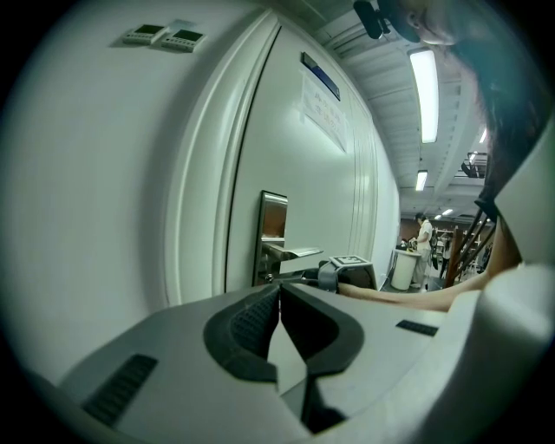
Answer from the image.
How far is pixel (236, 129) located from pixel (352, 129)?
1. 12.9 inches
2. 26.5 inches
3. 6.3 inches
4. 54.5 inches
2. 26.5 inches
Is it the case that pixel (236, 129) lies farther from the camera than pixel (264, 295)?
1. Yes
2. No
1. Yes
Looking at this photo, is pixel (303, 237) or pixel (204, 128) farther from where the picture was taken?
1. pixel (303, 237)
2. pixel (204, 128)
1. pixel (303, 237)
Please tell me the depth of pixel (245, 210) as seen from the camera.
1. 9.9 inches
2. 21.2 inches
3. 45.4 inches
1. 9.9 inches
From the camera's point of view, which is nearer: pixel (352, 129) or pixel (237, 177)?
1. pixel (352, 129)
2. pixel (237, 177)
2. pixel (237, 177)
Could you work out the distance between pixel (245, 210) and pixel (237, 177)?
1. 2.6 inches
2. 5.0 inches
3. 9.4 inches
1. 2.6 inches
